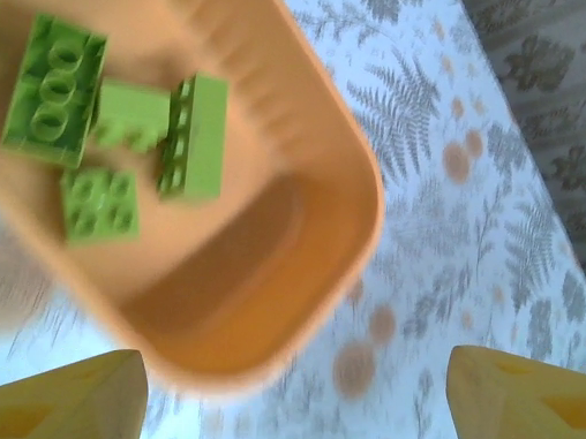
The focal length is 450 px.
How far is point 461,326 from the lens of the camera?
0.390m

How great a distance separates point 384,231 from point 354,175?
0.336ft

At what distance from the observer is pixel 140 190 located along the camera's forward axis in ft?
0.770

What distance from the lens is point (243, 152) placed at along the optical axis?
275 mm

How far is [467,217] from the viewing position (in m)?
0.416

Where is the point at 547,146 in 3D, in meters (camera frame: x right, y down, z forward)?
(0.311, -0.089, 0.545)

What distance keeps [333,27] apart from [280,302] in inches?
8.71

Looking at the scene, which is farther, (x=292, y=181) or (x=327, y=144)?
(x=292, y=181)

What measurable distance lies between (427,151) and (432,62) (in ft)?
0.295

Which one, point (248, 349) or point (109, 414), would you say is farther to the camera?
point (248, 349)

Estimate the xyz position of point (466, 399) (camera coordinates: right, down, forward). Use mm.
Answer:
(33, 34, 86)

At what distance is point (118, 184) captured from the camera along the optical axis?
0.208 meters

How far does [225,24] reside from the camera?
24.6cm

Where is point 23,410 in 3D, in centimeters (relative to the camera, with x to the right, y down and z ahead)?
(-4.3, 3.1, 7.2)

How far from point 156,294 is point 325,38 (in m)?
0.224

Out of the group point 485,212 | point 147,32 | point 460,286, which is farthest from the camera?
point 485,212

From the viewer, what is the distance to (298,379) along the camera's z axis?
11.15 inches

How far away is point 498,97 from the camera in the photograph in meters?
0.480

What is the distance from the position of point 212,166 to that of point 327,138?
0.232ft

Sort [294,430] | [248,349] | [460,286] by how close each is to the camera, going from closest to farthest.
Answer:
[248,349] < [294,430] < [460,286]

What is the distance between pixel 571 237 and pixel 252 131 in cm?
51.1

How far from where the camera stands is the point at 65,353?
0.684 feet

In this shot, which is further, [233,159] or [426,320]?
[426,320]
